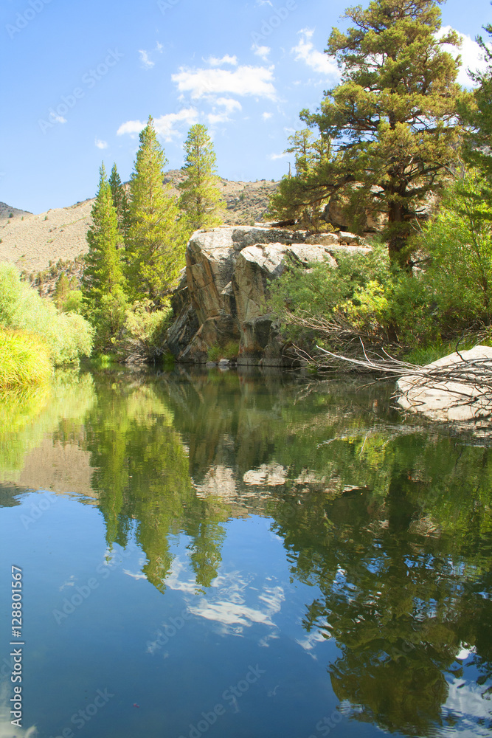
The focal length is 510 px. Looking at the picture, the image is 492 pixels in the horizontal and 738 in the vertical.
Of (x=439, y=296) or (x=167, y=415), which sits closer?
(x=167, y=415)

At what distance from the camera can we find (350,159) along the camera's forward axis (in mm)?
20188

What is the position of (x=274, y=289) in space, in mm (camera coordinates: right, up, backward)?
(1236, 3406, -22094)

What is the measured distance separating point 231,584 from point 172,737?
1.38 m

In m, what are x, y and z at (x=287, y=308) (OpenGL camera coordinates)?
(1.75, 2.55, -21.83)

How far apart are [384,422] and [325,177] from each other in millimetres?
14131

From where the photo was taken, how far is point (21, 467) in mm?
6859

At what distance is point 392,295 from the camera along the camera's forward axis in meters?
17.2

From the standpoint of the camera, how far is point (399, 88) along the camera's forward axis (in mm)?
19906

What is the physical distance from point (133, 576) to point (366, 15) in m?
24.5

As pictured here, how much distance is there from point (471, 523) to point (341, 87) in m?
19.6

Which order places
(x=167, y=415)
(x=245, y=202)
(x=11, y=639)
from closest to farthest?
(x=11, y=639), (x=167, y=415), (x=245, y=202)

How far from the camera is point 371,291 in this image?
1733 centimetres

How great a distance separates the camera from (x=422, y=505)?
16.7 feet

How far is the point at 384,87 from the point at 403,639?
73.2 feet

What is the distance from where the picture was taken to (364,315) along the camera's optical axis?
17875 mm

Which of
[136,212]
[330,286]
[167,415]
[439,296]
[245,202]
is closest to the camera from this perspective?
[167,415]

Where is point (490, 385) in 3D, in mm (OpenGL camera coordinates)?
(3759, -255, -7895)

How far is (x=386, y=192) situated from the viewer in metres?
20.3

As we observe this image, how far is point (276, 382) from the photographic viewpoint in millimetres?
19297

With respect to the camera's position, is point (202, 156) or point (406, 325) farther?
point (202, 156)

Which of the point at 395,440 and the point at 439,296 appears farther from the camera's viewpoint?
the point at 439,296

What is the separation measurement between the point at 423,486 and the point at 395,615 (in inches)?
109
